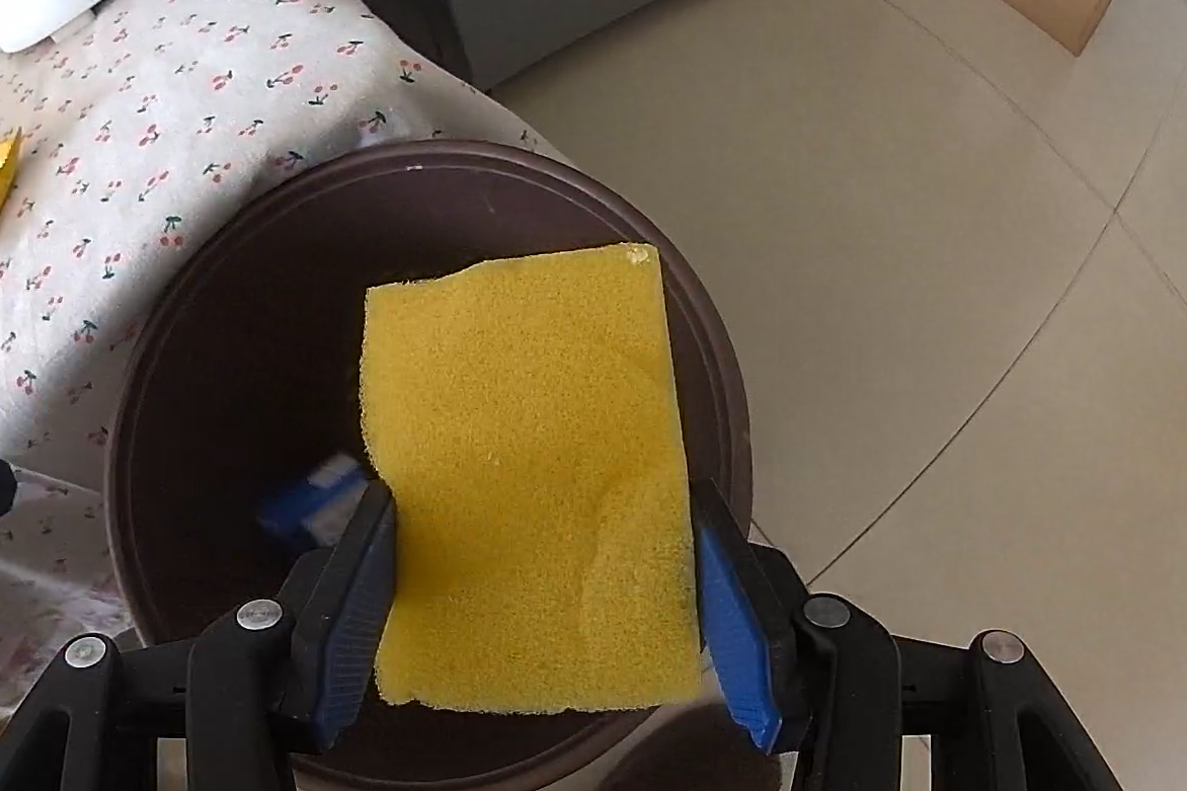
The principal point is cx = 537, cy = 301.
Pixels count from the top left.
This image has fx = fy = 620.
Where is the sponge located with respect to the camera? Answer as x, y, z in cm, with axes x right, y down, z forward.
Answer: (-0.4, 1.3, 10.3)
